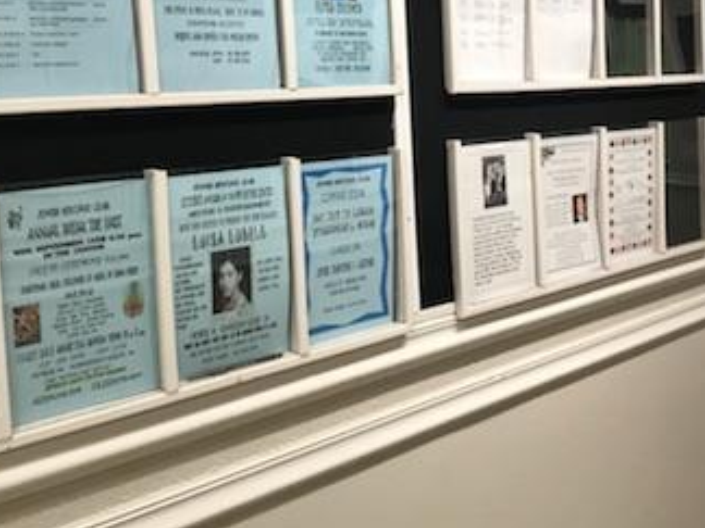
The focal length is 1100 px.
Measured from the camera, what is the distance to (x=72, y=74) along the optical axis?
1.46 meters

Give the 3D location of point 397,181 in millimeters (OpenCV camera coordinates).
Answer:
(79, -146, 1931)

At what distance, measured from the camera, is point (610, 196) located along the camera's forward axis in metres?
2.45

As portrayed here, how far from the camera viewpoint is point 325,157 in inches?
71.3

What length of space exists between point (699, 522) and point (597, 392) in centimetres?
65

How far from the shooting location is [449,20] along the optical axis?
79.1 inches

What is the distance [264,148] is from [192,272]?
236mm

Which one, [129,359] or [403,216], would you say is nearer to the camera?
[129,359]

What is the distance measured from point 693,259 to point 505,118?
0.89 meters

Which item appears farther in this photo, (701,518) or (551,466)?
(701,518)

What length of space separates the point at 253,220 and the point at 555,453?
1025 millimetres

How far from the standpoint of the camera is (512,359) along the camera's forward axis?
2261 millimetres

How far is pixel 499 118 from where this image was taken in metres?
2.16

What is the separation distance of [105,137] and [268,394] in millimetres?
489

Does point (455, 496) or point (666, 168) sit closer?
point (455, 496)

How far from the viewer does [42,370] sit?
1.46m

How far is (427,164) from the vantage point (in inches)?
79.5

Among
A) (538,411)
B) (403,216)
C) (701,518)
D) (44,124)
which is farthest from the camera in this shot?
(701,518)

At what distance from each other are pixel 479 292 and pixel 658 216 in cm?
71

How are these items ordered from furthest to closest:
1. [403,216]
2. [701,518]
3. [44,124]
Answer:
[701,518] > [403,216] > [44,124]

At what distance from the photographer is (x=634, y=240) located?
2534 millimetres

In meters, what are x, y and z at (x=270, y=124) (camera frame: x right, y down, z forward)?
(-0.13, -0.22, 1.73)

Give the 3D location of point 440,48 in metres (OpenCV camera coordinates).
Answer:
(0.16, -0.40, 2.03)
